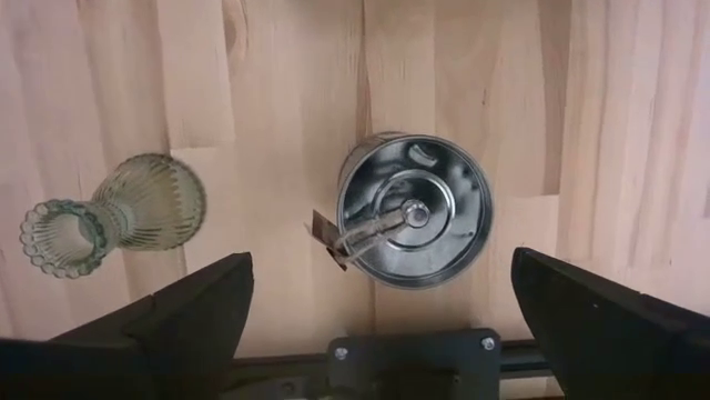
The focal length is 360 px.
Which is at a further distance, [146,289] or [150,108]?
[146,289]

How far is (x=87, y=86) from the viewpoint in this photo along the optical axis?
0.242m

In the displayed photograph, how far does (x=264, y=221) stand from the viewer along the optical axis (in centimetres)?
26.2

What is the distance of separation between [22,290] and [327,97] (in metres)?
0.273

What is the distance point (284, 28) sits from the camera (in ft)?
0.777

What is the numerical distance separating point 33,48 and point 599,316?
0.334 meters

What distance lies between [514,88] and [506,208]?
0.085m

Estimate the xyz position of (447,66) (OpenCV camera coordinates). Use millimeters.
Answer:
(65, -93, 244)

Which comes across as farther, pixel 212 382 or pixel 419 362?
pixel 419 362

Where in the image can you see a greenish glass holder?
(111, 217)

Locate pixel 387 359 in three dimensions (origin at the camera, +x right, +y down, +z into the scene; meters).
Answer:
(0.026, 0.112, 0.256)

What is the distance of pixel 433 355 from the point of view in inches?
10.13

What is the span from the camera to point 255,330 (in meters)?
0.279

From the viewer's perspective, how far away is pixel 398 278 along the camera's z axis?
17.8 cm

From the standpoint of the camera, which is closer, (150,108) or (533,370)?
(150,108)

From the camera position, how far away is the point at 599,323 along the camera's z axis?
2.93 inches

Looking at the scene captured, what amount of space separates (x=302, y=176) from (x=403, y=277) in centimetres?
11.4

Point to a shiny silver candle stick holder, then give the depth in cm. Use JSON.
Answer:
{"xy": [414, 211], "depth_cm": 16.8}

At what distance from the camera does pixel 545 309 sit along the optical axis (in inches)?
3.59
